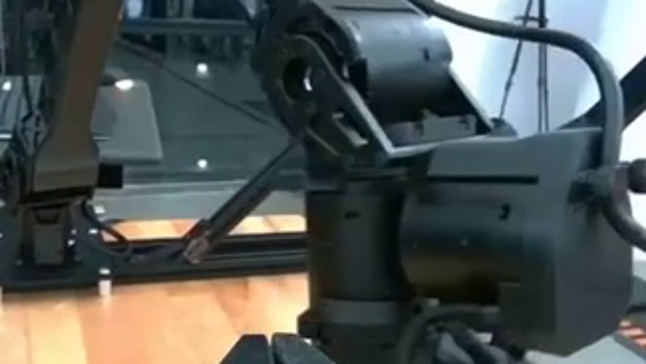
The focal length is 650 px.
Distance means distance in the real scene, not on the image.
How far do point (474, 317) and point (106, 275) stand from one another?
1.501 ft

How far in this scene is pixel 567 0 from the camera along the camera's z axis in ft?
12.006

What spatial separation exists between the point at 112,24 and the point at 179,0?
3.138 metres

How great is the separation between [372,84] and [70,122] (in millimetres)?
351

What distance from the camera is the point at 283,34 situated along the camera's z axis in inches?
11.07

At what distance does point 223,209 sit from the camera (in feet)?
2.212

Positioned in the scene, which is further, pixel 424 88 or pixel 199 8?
pixel 199 8

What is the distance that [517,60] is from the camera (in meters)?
3.860

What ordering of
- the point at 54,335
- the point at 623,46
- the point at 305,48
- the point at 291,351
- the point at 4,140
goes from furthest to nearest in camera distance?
the point at 623,46
the point at 4,140
the point at 54,335
the point at 305,48
the point at 291,351

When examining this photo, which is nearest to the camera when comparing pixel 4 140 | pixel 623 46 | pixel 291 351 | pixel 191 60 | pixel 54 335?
pixel 291 351

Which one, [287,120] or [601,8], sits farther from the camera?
[601,8]

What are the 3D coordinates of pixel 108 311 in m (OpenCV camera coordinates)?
(-0.205, 0.123, 0.584)

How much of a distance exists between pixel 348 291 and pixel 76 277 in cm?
41.3

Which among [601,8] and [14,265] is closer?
[14,265]

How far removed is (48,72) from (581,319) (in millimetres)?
427

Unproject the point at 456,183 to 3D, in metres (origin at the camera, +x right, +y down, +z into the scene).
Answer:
(0.046, 0.001, 0.245)

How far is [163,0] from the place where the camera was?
3.418m

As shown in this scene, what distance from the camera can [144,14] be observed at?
3396 mm

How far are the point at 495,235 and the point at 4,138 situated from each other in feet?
2.610

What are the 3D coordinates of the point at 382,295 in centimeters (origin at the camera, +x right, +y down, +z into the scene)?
(2.4, 4.8, 27.6)

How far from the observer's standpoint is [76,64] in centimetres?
49.2

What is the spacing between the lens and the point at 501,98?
390.6cm

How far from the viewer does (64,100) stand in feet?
1.672
